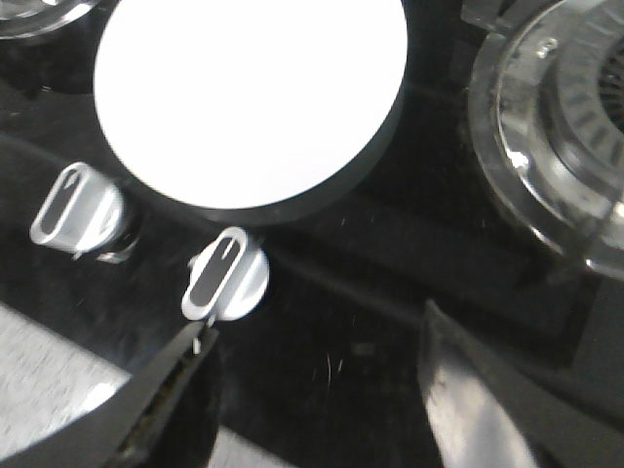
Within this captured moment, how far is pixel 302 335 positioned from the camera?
256 mm

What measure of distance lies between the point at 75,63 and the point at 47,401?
0.213 metres

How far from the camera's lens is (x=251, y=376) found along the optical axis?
257 millimetres

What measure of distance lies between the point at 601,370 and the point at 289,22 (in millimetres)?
255

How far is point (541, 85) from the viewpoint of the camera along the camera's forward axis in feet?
0.848

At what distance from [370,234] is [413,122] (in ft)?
0.228

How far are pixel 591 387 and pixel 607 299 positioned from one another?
43 mm

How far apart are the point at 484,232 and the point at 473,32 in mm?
119

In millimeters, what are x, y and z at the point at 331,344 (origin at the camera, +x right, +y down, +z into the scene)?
(12, 64, 253)

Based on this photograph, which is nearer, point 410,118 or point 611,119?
point 611,119

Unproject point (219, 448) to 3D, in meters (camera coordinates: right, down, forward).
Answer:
(-0.046, 0.118, 0.252)

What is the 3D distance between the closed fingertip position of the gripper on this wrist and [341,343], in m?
0.140

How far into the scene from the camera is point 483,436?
0.079 m

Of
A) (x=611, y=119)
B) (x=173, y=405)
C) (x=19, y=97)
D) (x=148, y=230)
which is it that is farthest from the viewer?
(x=19, y=97)

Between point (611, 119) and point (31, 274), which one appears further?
point (31, 274)

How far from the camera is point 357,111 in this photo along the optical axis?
0.870ft

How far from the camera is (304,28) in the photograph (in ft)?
0.975

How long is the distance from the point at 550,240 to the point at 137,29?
269 mm

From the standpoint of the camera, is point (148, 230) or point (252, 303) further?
point (148, 230)

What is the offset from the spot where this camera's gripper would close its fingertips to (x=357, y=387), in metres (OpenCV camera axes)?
(0.022, 0.052, 0.129)

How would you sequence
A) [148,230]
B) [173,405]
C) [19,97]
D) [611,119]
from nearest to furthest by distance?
1. [173,405]
2. [611,119]
3. [148,230]
4. [19,97]

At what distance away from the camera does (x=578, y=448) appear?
0.206 ft

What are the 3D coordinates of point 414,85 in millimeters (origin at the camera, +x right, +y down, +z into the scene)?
(61, -80, 279)

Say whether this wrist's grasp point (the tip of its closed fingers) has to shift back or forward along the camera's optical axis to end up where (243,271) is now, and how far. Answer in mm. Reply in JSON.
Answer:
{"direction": "forward", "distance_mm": 125}

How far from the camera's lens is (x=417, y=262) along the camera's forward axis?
255 mm

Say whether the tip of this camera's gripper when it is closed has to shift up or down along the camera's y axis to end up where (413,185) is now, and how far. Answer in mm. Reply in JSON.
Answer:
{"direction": "up", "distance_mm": 52}

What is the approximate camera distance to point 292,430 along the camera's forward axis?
24.7 cm
